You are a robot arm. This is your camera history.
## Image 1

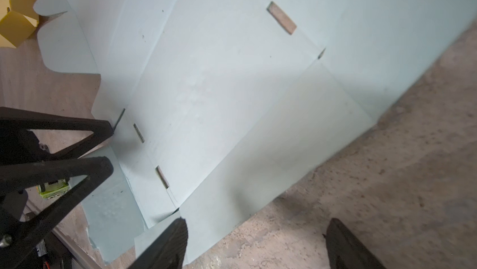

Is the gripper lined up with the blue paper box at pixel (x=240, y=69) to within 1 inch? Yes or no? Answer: No.
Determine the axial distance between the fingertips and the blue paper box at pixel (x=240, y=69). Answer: 2.0 inches.
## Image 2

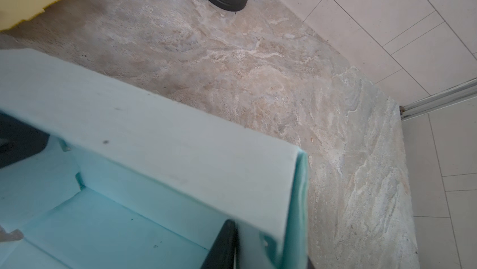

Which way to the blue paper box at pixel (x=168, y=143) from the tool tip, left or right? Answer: Left.
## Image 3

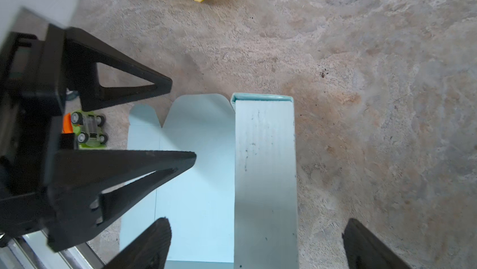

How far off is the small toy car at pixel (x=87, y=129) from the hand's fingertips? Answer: 9.3 inches.
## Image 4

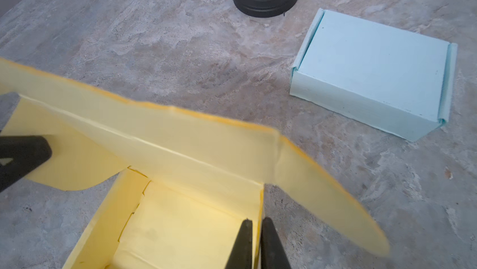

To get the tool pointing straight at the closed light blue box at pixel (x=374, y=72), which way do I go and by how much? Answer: Right 5.3 inches, up 1.5 inches.
